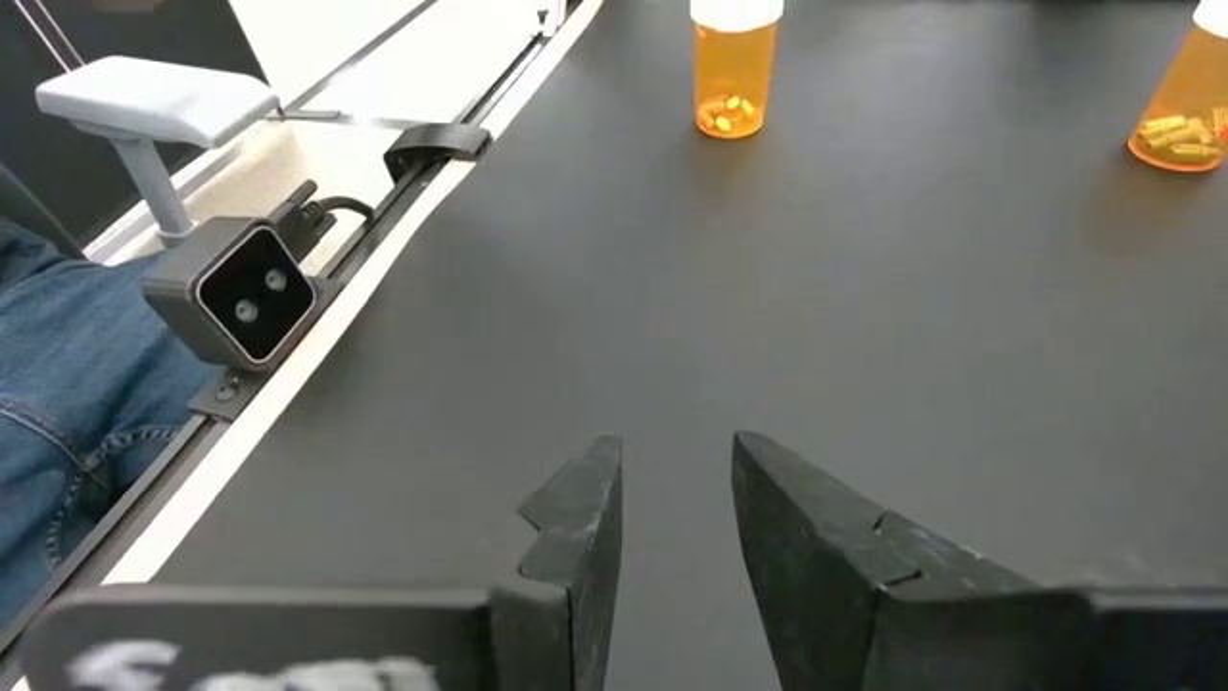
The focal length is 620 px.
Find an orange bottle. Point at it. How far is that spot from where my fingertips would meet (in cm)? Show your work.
Where the fingertips would meet: at (677, 455), depth ≈ 10.9 cm
Orange bottle: at (743, 58), depth ≈ 31.0 cm
Forward = object depth - fingertip depth = 31.0 - 10.9 = 20.1 cm
Right of the fingertips ≈ 5.3 cm
Down from the fingertips ≈ -16.4 cm
Distance = √(forward² + right² + down²) = √(20.1² + 5.3² + (-16.4)²) = 26.5 cm
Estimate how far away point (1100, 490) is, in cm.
19.5
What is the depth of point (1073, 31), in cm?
38.8
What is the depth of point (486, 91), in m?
0.403
